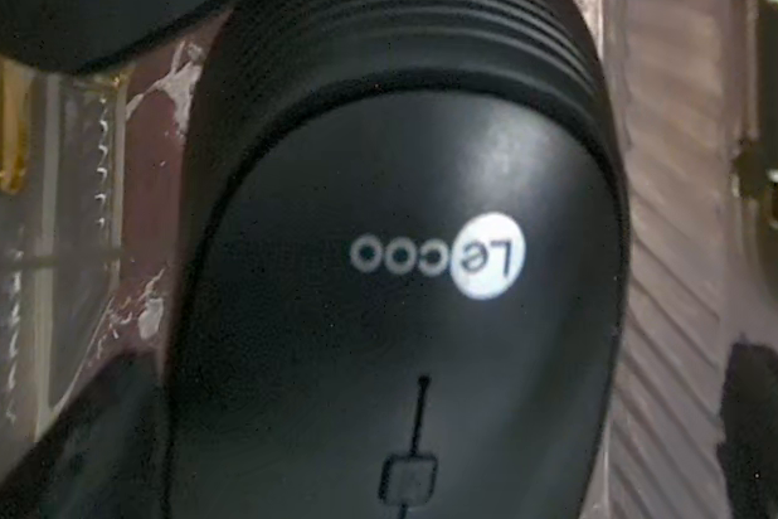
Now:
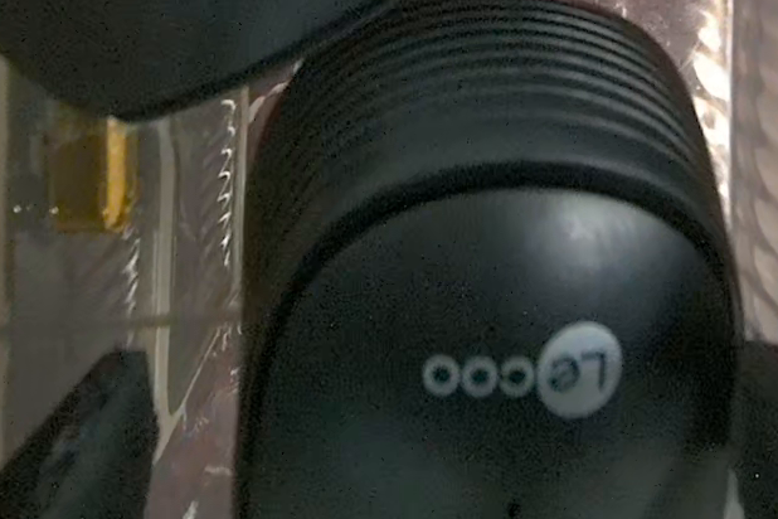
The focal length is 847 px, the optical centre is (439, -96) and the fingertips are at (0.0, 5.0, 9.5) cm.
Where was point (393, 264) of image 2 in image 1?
[325, 155]
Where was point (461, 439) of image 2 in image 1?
[380, 316]
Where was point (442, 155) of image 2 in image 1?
[369, 62]
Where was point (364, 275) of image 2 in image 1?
[299, 165]
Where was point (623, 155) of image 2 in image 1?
[527, 68]
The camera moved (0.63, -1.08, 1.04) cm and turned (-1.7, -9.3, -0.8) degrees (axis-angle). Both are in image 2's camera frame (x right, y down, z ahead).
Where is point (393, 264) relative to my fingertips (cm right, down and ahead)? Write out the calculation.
Match in image 1: (325, 155)
Lens distortion: small
Without the rotation = (325, 155) rotated by (1.7, 9.3, 0.8) degrees = (460, 125)
Shift in y = 125 - 264 = -139 px
Pixels from centre = 125 - (-96) = 221 px
Depth = (focal length * move down - pixels from centre * move ahead) / shift = (847 * (-1.08) - 221 * 1.04) / (-139) = (-914.76 - 229.84) / (-139) = -1144.6 / (-139) = 8.2 cm
Right of the camera: about -0.4 cm
Down from the camera: about 3.3 cm
From the fingertips = (right, down, depth) - fingertips = (-0.4, 3.3, 8.2) - (0.0, 5.0, 9.5) = (-0.4, -1.7, -1.3) cm
Would closing now pinch that exact spot? no
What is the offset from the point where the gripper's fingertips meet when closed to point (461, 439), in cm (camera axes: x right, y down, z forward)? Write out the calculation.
Match in image 1: (380, 316)
Lens distortion: small
Without the rotation = (380, 316) rotated by (1.7, 9.3, 0.8) degrees = (512, 286)
Shift in y = 286 - 439 = -153 px
Pixels from centre = 286 - (-96) = 382 px
Depth = (focal length * move down - pixels from centre * move ahead) / shift = (847 * (-1.08) - 382 * 1.04) / (-153) = (-914.76 - 397.28) / (-153) = -1312.04 / (-153) = 8.6 cm
Right of the camera: about 0.2 cm
Down from the camera: about 5.1 cm
From the fingertips = (right, down, depth) - fingertips = (0.2, 5.1, 8.6) - (0.0, 5.0, 9.5) = (0.2, 0.1, -0.9) cm
Would closing now pinch that exact spot? yes
